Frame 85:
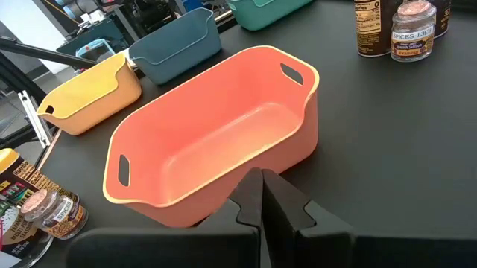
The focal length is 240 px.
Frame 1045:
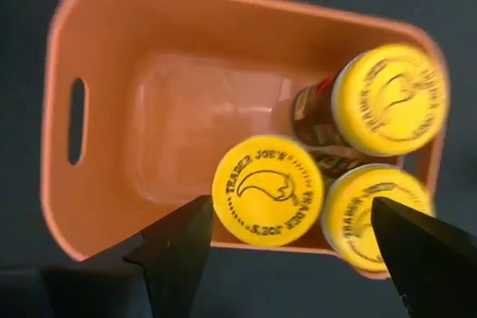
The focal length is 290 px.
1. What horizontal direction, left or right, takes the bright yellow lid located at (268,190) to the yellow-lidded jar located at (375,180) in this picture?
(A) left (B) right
(B)
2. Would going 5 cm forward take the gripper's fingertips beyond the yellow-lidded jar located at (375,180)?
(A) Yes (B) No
(A)
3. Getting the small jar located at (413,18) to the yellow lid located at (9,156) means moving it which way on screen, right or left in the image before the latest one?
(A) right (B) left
(B)
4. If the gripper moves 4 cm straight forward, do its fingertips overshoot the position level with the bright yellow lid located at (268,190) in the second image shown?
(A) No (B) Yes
(B)
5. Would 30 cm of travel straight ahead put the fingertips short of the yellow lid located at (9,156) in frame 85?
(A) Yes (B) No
(B)
